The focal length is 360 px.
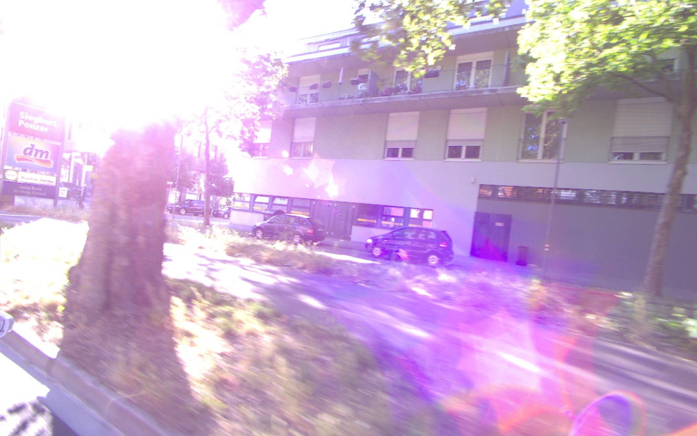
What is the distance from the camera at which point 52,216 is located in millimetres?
14636

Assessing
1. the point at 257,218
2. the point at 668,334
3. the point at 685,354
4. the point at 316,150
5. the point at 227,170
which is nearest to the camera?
the point at 685,354

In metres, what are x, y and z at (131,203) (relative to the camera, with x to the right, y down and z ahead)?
(-2.24, -0.24, 3.68)

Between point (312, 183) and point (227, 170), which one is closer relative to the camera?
point (312, 183)

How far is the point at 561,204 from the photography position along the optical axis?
17.1 meters

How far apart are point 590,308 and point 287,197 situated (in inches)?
864

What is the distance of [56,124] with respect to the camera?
17881 millimetres

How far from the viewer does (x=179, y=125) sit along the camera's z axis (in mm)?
4022

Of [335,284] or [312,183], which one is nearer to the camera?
[335,284]

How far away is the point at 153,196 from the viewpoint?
149 inches

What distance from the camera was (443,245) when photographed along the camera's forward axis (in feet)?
46.4

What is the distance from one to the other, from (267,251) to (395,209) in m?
12.5

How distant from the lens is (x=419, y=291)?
22.3 feet

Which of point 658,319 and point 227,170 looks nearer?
point 658,319

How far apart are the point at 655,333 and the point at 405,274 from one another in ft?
15.5

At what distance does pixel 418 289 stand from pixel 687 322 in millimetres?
3975

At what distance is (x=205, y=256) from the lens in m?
8.65

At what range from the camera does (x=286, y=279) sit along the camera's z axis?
676cm

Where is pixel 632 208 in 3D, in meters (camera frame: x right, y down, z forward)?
(12.39, -0.80, 15.71)

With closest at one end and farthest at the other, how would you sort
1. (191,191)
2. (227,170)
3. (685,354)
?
(685,354)
(227,170)
(191,191)

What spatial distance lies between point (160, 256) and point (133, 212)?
561 mm

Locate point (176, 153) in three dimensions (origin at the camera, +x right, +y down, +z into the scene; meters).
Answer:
(-1.92, -0.79, 3.96)

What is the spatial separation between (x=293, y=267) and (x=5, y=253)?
4959mm
